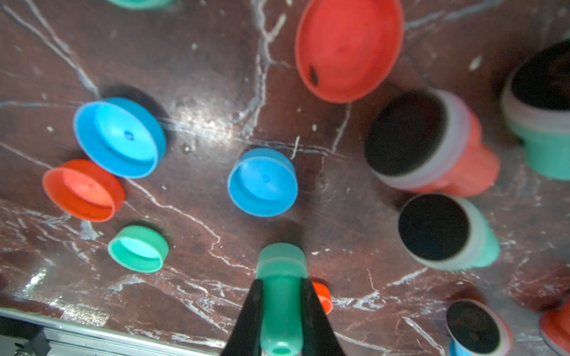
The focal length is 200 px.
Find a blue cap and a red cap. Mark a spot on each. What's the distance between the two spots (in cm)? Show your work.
Blue cap: pixel (263, 182), depth ≈ 8.2 cm
Red cap: pixel (83, 189), depth ≈ 8.7 cm
Gap across the image ≈ 7.8 cm
Depth gap = 8.7 − 8.2 = 0.5 cm
Straight-line distance = √(gap across the image² + depth gap²) = √(7.8² + 0.5²) = 7.8 cm
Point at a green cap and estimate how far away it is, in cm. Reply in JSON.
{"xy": [138, 248], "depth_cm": 10.9}
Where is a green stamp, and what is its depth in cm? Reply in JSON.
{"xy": [281, 277], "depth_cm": 8.8}
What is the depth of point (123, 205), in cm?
9.5
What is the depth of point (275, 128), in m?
0.072
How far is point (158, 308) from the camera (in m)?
0.149
